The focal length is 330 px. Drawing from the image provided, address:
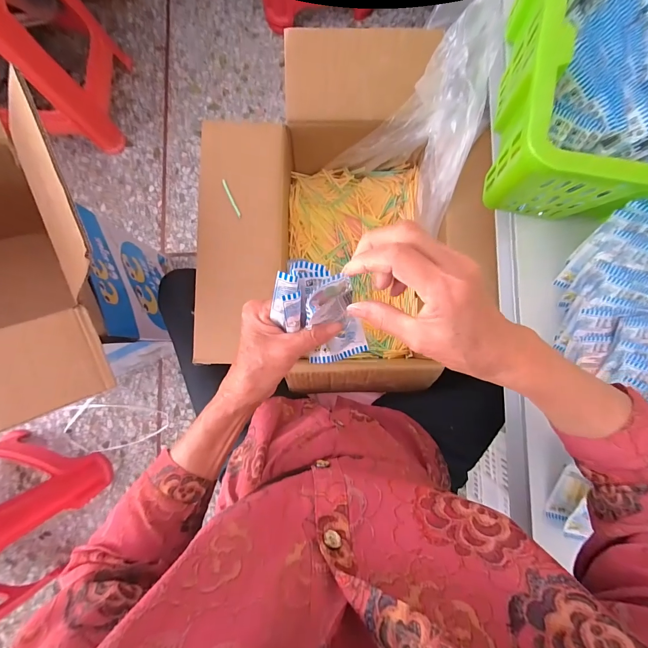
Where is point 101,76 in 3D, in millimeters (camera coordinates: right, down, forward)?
(-701, -779, 1030)

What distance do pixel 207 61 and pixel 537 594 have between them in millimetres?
1546

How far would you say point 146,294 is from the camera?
0.79 metres

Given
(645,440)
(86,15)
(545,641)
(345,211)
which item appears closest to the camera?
(545,641)

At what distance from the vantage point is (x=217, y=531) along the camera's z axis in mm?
240

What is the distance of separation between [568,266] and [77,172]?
1424mm

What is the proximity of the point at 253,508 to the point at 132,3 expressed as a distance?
1.71 m

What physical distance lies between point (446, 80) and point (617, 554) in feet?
1.89

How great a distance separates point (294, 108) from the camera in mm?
518

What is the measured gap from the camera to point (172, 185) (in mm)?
1129

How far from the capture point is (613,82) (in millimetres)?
346

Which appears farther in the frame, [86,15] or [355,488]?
[86,15]

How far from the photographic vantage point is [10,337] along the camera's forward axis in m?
0.40

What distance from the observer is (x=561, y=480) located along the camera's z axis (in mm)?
404

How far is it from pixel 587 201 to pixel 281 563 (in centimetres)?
46.0

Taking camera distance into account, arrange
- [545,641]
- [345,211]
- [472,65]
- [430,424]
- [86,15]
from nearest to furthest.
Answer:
1. [545,641]
2. [472,65]
3. [430,424]
4. [345,211]
5. [86,15]

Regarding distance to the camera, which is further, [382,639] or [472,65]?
[472,65]

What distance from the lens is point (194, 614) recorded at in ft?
0.63

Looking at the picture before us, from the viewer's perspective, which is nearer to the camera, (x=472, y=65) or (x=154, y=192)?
(x=472, y=65)

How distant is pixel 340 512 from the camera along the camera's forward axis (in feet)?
0.87

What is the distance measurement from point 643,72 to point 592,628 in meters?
0.51

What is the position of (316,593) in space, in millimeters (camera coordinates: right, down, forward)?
(-5, 175, 213)

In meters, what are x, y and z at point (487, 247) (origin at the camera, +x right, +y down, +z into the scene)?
(0.245, -0.116, 0.493)
